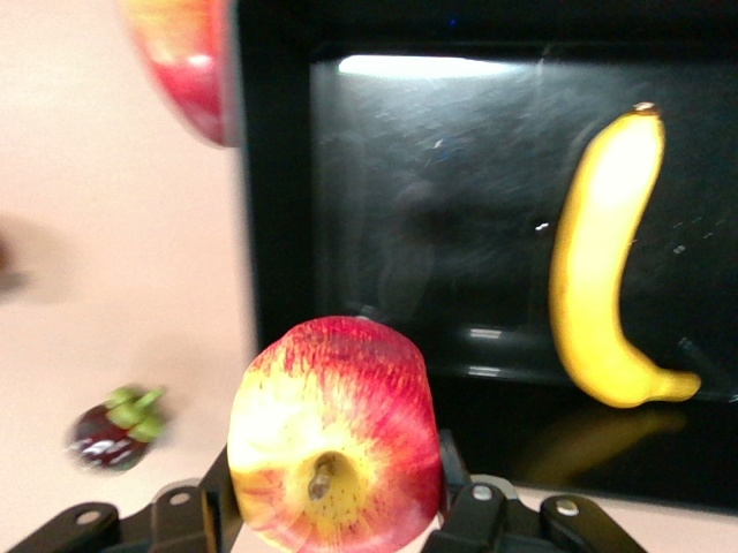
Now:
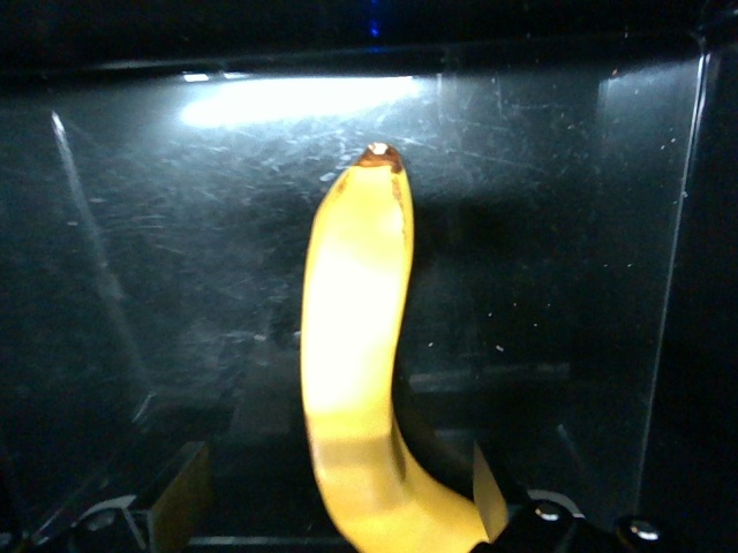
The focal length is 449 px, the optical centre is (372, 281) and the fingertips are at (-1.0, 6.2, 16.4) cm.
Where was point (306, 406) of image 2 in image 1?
[568, 270]
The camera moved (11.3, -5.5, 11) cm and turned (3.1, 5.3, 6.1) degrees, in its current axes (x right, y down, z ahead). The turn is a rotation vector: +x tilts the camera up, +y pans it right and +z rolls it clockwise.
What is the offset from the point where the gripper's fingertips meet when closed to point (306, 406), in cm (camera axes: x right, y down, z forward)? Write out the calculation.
In image 1: (568, 270)
Lens distortion: small
Corrected for the turn = (568, 270) rotated by (-3.1, -5.3, -6.1) degrees = (519, 276)
Shift in x = 519 − 306 = 213 px
Pixels from centre = 519 − 372 = 147 px
Depth = (focal length × move right − pixels from centre × move ahead) / shift = (449 × 11.3 − 147 × 11) / 213 = (5073.7 − 1617) / 213 = 3456.7 / 213 = 16.2 cm
Right of the camera = (x − centre x) × depth / focal length = (306 − 372) × 16.2 / 449 = -2.4 cm
Down from the camera = (y − centre y) × depth / focal length = (406 − 281) × 16.2 / 449 = 4.5 cm
Offset = (right, down, depth) − fingertips = (-2.4, 4.5, 16.2) − (-1.0, 6.2, 16.4) = (-1.4, -1.7, -0.2) cm
Between the fingers? maybe
